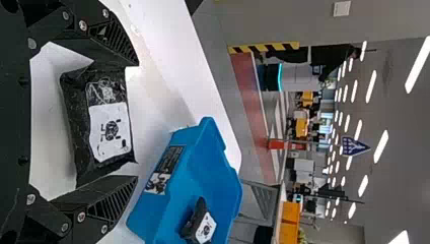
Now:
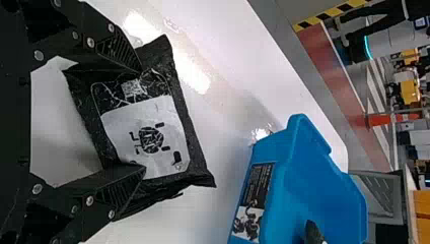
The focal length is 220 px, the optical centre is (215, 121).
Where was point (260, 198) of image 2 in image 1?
[170, 167]
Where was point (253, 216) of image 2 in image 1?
[163, 178]
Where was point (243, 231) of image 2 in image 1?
[154, 188]
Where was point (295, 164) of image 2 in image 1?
[200, 154]
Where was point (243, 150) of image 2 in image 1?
[165, 135]
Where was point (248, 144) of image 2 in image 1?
[170, 131]
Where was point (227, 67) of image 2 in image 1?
[167, 71]
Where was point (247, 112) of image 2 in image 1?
[174, 107]
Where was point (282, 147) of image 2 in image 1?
[192, 136]
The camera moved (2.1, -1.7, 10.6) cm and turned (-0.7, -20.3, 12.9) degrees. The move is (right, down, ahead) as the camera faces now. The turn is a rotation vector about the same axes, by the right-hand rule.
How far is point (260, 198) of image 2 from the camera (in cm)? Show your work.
Same point in image 1: (170, 167)
Lens distortion: small
Corrected for the turn = (170, 167) rotated by (0.7, 20.3, -12.9) degrees = (259, 164)
Parallax in y = 164 - 198 = -34 px
Pixels from centre = 164 - 121 = 43 px
Depth = (focal length · move down - pixels from centre · move ahead) / parallax = (220 · (-1.7) - 43 · 10.6) / (-34) = (-374 - 455.8) / (-34) = -829.8 / (-34) = 24.4 cm
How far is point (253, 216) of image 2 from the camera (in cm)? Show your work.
Same point in image 1: (163, 178)
Lens distortion: small
Corrected for the turn = (163, 178) rotated by (0.7, 20.3, -12.9) degrees = (255, 176)
Parallax in y = 176 - 216 = -40 px
Pixels from centre = 176 - 121 = 55 px
Depth = (focal length · move down - pixels from centre · move ahead) / parallax = (220 · (-1.7) - 55 · 10.6) / (-40) = (-374 - 583) / (-40) = -957 / (-40) = 23.9 cm
